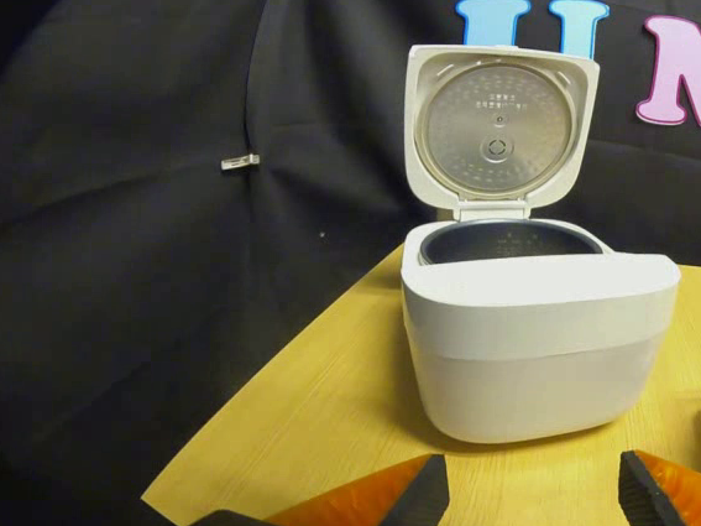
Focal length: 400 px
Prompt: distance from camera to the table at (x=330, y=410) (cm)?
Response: The depth is 42.2cm.

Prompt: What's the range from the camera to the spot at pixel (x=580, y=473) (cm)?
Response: 26.1cm, roughly.

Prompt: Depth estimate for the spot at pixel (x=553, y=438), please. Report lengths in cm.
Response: Roughly 31.1cm.

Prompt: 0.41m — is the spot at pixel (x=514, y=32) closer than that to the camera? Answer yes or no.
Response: No.

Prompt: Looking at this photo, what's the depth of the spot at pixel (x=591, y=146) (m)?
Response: Its depth is about 0.680m.

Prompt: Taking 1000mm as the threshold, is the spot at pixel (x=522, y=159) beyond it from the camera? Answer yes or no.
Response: No.

